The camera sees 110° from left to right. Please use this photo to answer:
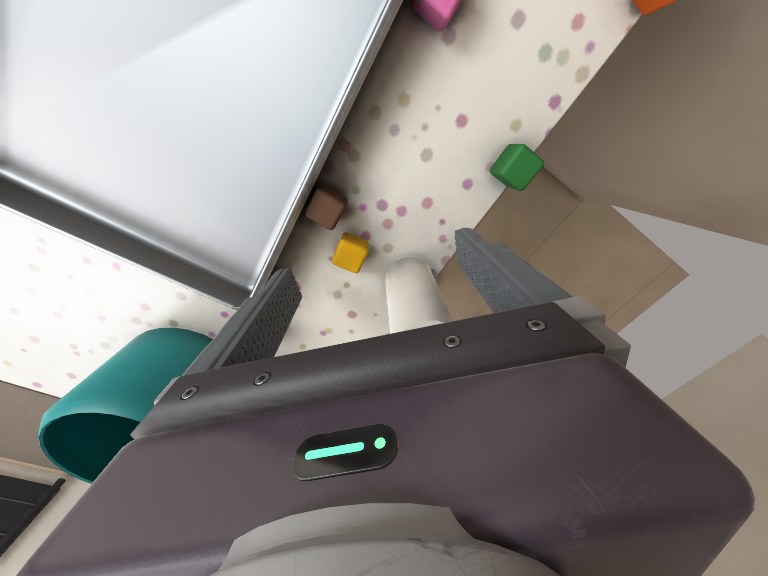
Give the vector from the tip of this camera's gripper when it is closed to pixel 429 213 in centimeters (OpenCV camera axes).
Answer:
(4.1, -4.1, 2.2)

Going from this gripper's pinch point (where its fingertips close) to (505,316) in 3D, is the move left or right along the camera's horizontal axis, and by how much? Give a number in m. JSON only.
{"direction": "right", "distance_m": 0.039}

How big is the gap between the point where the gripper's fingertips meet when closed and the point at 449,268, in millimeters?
1082

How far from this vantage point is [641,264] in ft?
4.098

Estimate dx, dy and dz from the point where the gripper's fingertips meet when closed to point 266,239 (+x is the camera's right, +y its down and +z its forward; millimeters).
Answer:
(-83, -21, 22)

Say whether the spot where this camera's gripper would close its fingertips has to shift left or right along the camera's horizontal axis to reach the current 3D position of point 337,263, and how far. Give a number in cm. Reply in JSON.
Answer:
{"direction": "left", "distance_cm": 2.8}

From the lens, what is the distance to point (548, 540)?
35 mm

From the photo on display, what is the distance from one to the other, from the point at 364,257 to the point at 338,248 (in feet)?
0.064

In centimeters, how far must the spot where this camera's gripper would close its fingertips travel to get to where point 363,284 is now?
5.1

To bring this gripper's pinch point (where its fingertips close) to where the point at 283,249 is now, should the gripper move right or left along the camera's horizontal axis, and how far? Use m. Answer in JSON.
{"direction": "left", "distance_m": 0.073}

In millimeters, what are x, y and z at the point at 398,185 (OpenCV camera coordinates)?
(10, -74, 196)

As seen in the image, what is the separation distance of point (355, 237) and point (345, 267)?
0.025 m

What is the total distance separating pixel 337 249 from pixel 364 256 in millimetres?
20

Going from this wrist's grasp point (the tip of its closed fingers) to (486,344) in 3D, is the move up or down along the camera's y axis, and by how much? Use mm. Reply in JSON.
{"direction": "down", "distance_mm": 29}

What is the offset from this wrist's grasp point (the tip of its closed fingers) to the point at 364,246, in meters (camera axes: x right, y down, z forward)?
(-0.008, -0.015, 0.013)

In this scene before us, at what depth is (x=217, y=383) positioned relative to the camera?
74 mm

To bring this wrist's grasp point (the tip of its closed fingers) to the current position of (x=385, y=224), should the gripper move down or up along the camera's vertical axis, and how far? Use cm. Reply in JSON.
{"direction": "up", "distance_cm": 3.3}

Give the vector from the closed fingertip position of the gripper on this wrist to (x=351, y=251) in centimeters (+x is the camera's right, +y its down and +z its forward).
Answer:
(-1.7, -1.1, 1.0)

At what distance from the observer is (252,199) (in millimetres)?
193

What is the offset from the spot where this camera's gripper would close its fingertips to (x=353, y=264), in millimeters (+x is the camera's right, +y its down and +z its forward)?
(-16, -2, 15)
